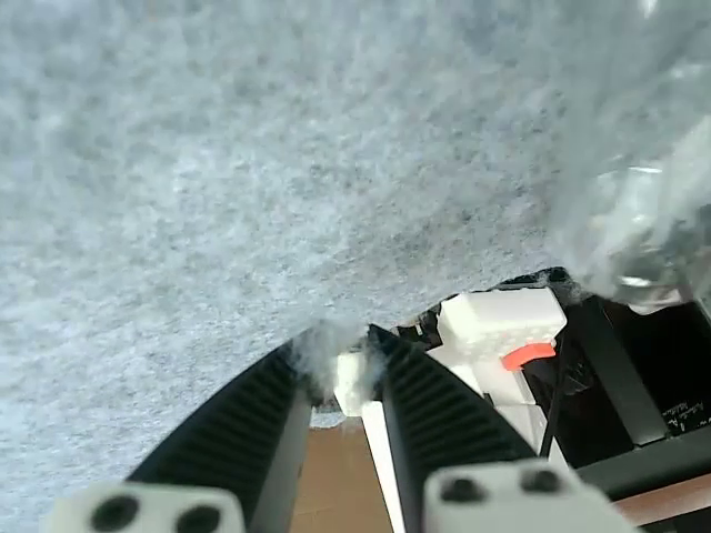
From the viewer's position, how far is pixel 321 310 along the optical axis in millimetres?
162

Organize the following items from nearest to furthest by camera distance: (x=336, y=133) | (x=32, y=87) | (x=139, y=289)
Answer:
(x=32, y=87), (x=336, y=133), (x=139, y=289)

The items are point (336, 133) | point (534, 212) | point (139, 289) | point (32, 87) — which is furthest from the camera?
point (534, 212)

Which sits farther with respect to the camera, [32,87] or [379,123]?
[379,123]

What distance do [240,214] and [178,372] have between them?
0.091 m

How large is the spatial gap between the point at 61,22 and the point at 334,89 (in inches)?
1.58

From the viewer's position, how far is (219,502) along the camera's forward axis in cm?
7.4

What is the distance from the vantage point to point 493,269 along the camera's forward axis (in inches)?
6.83

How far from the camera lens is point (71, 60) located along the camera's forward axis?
0.223ft

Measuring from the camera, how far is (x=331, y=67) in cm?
8.1

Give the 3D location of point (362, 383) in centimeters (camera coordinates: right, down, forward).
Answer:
(0.1, 2.7, 11.6)

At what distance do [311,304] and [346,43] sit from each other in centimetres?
9.2

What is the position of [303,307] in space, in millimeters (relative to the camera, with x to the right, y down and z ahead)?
(-17, 12, 156)

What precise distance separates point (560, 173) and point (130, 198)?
103mm

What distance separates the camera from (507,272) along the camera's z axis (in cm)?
18.0

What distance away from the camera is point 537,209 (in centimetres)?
14.5

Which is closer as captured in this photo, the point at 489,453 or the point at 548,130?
the point at 489,453

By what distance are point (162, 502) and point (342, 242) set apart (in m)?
0.073

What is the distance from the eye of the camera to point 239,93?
0.264 ft

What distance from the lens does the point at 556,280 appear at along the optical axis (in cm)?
20.0

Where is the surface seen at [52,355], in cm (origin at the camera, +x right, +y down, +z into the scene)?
(-8.4, 2.4, 13.9)

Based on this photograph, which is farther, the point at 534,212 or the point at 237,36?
the point at 534,212
